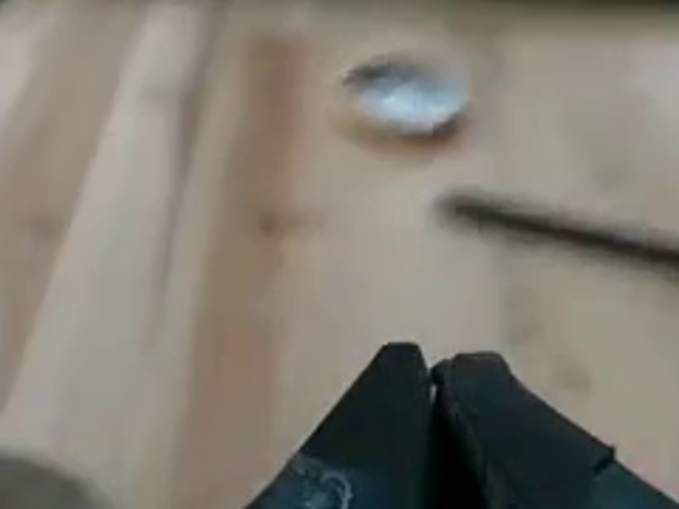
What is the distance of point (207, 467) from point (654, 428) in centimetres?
15.0

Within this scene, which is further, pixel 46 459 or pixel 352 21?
pixel 352 21

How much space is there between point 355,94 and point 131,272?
150 mm

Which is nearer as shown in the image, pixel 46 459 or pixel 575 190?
pixel 46 459

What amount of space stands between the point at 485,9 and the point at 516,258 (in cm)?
21.3

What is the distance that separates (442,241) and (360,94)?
10.2 cm

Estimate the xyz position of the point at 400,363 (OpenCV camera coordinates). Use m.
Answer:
(0.006, 0.012, 0.098)

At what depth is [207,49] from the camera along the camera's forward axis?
0.475 metres

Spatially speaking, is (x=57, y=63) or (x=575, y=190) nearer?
(x=575, y=190)

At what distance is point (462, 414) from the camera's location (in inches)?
3.32

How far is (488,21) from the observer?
518 millimetres

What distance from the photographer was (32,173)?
39.2 cm

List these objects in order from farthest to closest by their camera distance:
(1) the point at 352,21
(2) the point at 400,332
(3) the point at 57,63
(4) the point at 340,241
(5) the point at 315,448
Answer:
(1) the point at 352,21 → (3) the point at 57,63 → (4) the point at 340,241 → (2) the point at 400,332 → (5) the point at 315,448

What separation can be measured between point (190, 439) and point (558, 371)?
0.427 feet

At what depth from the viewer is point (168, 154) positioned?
16.00 inches

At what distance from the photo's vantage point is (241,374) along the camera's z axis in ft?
1.042

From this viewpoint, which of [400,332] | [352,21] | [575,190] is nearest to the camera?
[400,332]

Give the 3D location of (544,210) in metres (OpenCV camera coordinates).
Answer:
(0.088, -0.019, 0.393)

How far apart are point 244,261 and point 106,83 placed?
0.475 feet

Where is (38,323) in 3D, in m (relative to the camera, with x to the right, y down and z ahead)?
(-0.108, 0.025, 0.329)

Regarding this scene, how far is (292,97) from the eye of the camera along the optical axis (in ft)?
1.470

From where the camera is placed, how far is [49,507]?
0.275 metres

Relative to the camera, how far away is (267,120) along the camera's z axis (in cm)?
43.2
